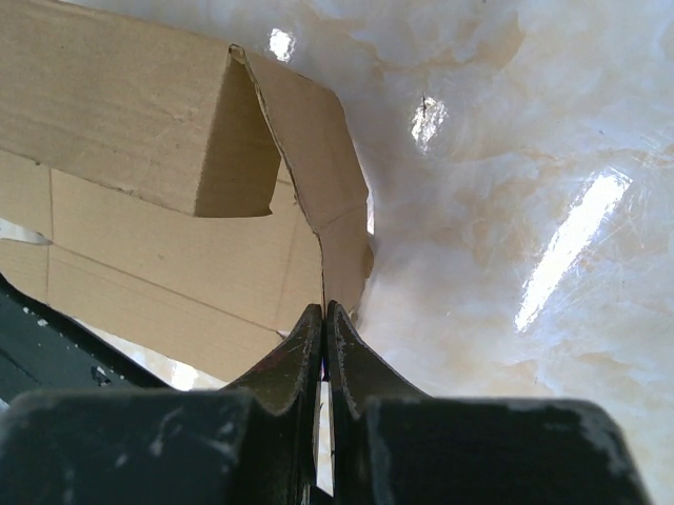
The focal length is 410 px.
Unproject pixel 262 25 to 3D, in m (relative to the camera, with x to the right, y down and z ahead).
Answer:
(-0.036, -0.112, 0.199)

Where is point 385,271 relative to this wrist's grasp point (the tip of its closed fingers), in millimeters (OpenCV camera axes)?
(29, -12, 65)

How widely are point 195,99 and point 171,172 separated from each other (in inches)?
0.84

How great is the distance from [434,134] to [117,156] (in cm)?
12.9

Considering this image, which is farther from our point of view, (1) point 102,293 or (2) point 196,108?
(1) point 102,293

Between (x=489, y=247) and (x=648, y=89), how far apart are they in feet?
0.277

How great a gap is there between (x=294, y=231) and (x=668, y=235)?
0.541 ft

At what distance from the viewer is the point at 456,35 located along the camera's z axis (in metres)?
0.171

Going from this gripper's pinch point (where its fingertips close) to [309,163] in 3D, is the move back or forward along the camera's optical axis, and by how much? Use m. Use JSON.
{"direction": "back", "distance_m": 0.021}

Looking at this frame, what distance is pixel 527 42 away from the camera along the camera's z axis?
0.536ft

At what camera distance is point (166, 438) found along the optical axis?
0.031m

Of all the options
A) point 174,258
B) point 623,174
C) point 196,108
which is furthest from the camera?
point 174,258

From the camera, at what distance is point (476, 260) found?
19.6cm

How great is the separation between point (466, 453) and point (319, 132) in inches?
4.92

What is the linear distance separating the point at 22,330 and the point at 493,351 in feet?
1.201

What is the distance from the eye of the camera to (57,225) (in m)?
0.256

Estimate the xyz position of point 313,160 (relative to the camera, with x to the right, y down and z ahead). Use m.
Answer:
(-0.007, -0.030, 0.131)

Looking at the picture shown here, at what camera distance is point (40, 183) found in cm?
25.2

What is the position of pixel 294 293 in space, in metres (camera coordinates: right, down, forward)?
(-0.023, 0.020, 0.227)

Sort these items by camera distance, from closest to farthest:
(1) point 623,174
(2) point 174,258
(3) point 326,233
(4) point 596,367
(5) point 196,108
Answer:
(5) point 196,108 < (3) point 326,233 < (1) point 623,174 < (4) point 596,367 < (2) point 174,258

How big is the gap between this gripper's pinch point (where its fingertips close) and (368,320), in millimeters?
81

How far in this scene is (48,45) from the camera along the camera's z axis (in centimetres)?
12.2

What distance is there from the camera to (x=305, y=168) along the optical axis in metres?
0.125

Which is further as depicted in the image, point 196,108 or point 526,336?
point 526,336

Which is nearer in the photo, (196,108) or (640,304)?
(196,108)

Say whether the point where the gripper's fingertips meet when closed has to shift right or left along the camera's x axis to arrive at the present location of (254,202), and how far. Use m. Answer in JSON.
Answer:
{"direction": "left", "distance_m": 0.027}

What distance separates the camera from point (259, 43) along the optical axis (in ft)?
0.662
